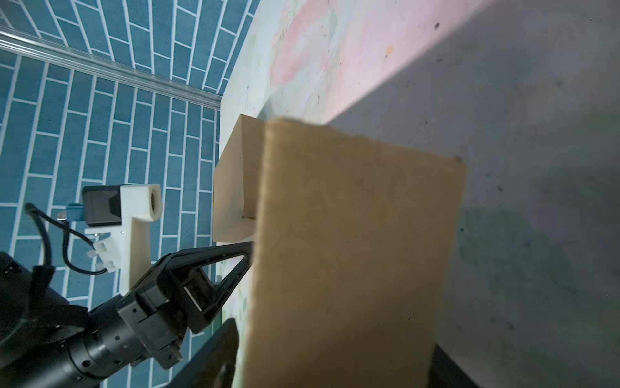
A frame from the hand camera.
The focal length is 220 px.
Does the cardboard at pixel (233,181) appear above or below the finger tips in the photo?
above
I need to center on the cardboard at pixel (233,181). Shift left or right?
left
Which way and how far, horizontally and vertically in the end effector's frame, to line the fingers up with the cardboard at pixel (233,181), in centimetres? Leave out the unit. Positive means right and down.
[-11.9, 3.3]
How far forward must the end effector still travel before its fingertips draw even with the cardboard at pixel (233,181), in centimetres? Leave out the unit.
24.6
